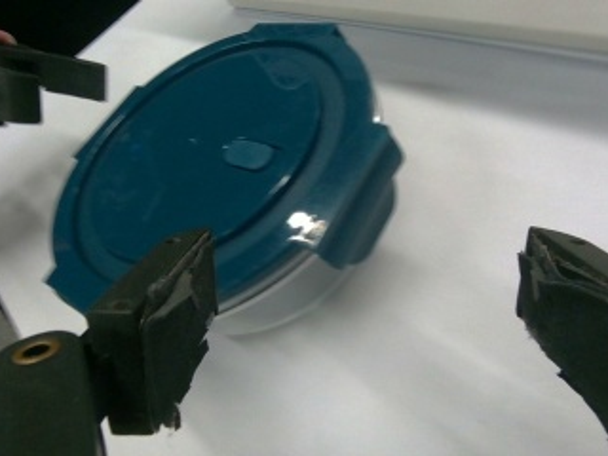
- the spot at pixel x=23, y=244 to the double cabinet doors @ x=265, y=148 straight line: Not found.
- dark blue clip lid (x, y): x=215, y=151
